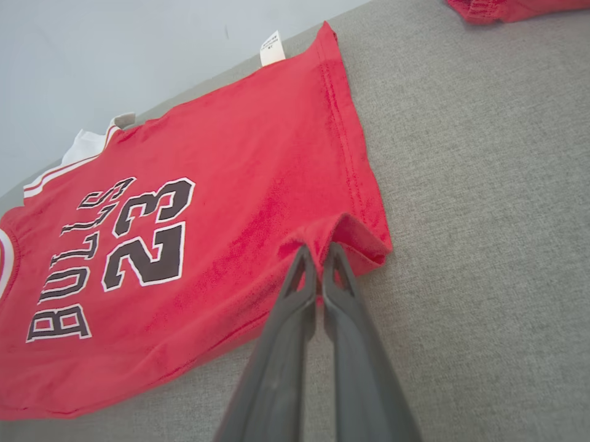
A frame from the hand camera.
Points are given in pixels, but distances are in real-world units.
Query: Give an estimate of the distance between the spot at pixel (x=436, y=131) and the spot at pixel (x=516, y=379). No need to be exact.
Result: 6 inches.
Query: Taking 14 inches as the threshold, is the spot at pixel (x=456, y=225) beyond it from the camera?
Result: Nope.
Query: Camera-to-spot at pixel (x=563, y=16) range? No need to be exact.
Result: 7 inches.
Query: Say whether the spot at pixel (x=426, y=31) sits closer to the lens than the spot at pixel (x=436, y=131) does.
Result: Nope.
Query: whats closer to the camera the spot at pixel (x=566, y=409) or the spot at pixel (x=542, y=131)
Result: The spot at pixel (x=566, y=409).
